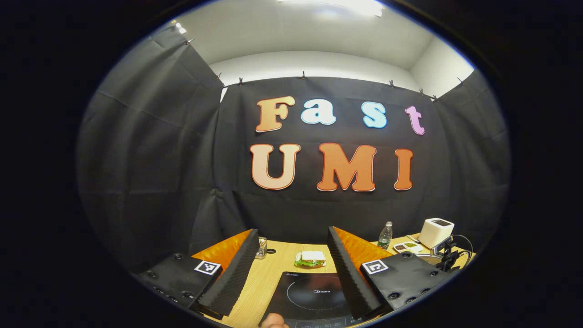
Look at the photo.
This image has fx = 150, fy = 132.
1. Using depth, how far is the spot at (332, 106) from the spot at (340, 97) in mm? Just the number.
141
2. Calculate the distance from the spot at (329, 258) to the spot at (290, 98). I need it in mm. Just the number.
1255
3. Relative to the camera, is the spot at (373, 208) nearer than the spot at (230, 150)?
Yes
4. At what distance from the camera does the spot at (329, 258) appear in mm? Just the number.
583
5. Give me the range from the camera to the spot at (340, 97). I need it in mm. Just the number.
979
